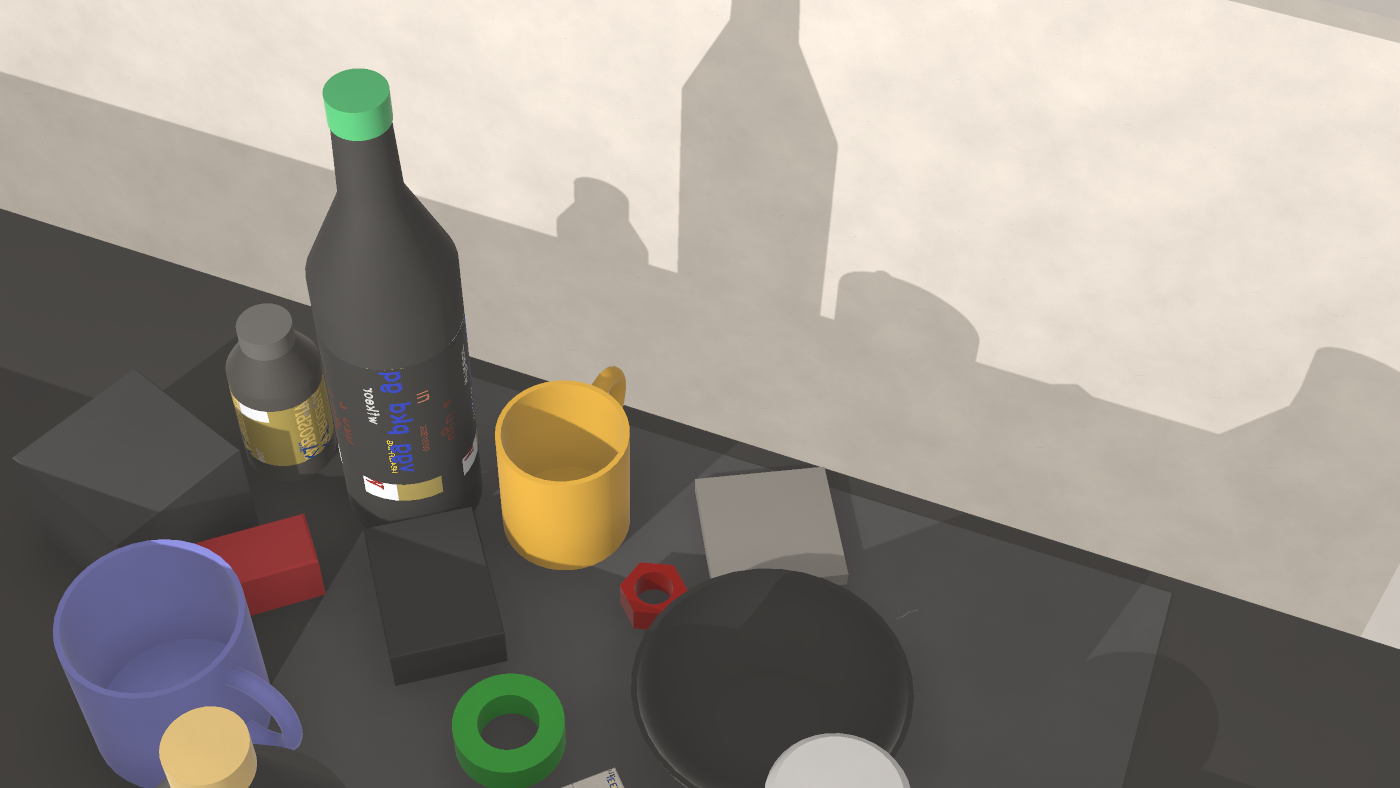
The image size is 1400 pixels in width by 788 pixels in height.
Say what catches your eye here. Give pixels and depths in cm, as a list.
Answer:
- block [272,563]: 102.8 cm

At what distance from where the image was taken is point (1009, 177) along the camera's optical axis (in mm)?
1252

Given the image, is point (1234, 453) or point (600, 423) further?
point (1234, 453)

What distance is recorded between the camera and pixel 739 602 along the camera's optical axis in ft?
3.401

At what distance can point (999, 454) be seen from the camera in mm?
1459

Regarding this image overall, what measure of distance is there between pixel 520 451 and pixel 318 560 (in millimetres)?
127

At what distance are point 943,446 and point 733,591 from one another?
47.8cm

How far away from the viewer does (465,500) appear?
3.534 ft

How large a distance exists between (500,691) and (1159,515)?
2.076 feet

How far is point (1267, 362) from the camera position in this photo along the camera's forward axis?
128.8 centimetres

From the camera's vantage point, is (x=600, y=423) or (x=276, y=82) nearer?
(x=600, y=423)

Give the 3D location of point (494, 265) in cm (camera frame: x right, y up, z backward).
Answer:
(-16.1, 10.1, -151.5)

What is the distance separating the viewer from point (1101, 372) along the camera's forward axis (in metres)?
1.354

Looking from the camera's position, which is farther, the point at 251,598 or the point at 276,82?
the point at 276,82

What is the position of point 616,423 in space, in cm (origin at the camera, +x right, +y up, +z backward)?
(-4.6, -1.6, -105.5)

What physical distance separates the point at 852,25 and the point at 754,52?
76mm

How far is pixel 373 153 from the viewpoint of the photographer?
884mm

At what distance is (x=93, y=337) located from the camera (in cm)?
117.1
